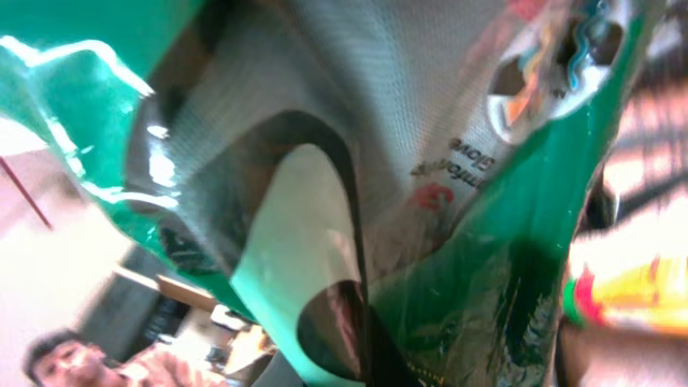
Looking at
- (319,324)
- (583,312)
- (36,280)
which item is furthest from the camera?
(36,280)

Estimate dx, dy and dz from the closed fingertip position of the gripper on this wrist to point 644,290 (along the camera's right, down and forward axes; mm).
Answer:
(215, 35, 150)

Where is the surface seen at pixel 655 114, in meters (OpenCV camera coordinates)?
(0.318, -0.079, 0.349)

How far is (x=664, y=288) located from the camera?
9.09 inches

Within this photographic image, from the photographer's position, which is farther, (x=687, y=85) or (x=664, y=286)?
(x=687, y=85)

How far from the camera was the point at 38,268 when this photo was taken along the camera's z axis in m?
2.52

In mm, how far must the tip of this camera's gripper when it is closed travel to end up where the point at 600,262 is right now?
345

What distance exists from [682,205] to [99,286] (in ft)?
11.67

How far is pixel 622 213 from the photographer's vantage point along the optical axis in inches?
13.16

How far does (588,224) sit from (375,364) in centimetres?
39.4

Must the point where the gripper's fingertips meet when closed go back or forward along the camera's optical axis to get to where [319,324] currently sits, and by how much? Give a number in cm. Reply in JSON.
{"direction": "back", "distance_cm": 3.2}

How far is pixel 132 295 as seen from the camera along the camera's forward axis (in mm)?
2962

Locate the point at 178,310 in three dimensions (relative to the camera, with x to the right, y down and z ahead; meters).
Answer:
(-1.408, 1.025, 3.018)

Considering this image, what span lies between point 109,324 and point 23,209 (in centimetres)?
109.8

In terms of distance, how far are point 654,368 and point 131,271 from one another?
11.478 feet

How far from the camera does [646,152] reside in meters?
0.34

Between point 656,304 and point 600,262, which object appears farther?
point 600,262

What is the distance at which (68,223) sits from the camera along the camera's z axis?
2727 mm

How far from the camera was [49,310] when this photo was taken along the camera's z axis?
257.8 centimetres

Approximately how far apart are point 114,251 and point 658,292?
3.58 meters

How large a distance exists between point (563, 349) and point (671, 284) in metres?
0.13

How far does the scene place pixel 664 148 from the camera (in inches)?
12.79

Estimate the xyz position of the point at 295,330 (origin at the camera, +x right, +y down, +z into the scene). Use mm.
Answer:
(-8, 25, 63)

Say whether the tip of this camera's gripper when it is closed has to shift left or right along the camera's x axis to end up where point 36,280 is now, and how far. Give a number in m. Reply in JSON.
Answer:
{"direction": "left", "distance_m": 2.213}

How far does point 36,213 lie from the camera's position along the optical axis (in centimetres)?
252.5

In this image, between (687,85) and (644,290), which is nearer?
(644,290)

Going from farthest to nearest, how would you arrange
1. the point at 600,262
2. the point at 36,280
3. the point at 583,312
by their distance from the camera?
the point at 36,280 → the point at 600,262 → the point at 583,312
